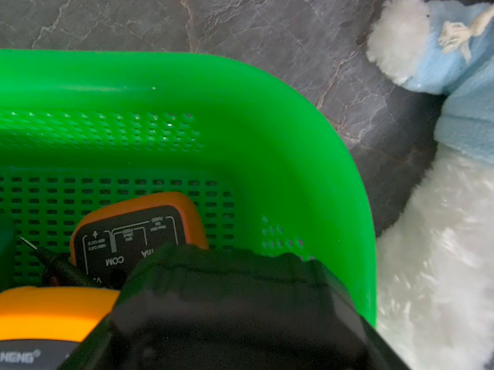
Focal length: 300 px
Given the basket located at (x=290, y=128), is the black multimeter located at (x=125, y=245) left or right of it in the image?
Left.

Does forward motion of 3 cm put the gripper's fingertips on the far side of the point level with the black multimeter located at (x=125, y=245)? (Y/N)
N.

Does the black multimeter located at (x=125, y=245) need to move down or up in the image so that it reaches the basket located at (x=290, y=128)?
Up.

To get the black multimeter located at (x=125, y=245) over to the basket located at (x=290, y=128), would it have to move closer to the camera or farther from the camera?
Closer.

